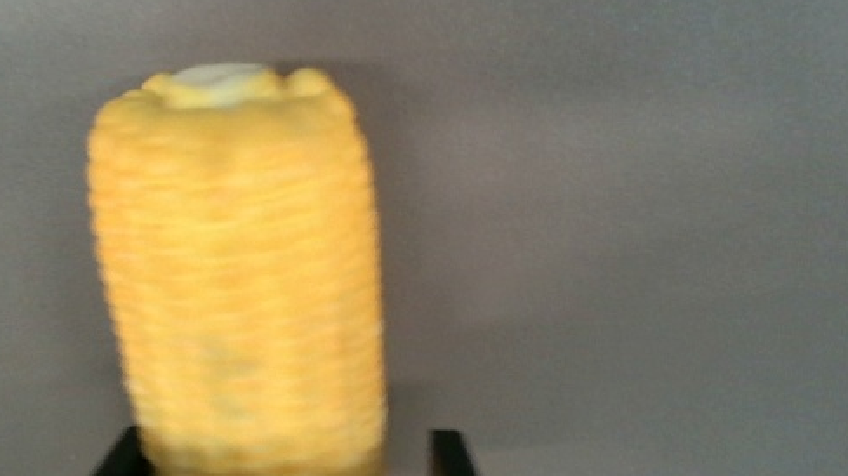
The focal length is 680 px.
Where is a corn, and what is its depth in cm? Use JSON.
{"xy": [231, 186], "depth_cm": 10.4}
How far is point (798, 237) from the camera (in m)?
0.16
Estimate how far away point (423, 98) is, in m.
0.14
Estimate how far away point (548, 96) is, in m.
0.15
